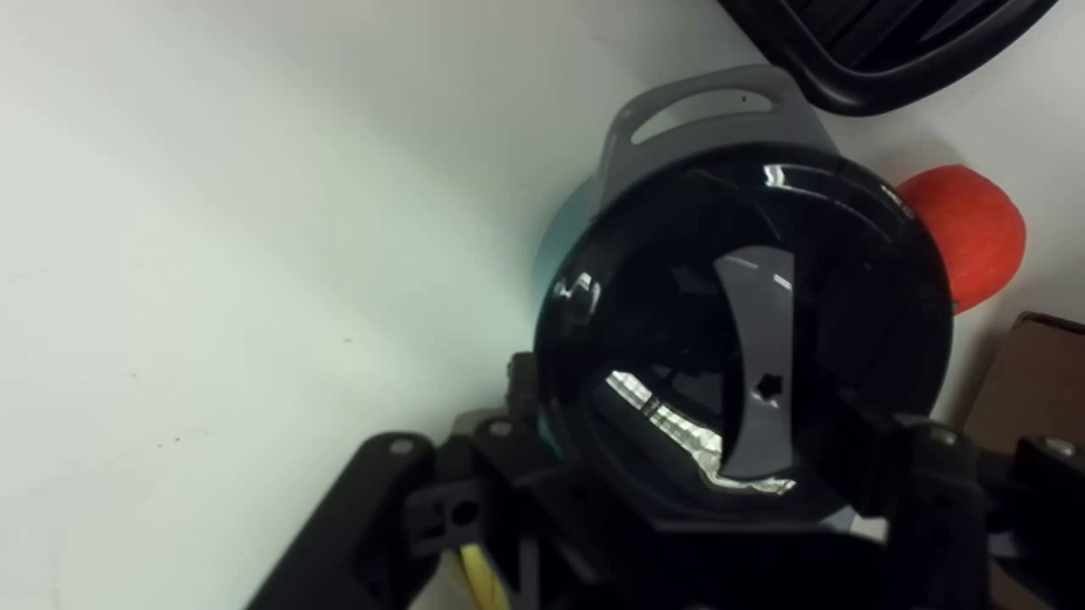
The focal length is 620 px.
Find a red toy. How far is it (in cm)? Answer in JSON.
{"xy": [976, 236], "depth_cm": 20.1}
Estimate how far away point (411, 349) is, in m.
0.24
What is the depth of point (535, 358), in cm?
15.7
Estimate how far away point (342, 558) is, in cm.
8.8
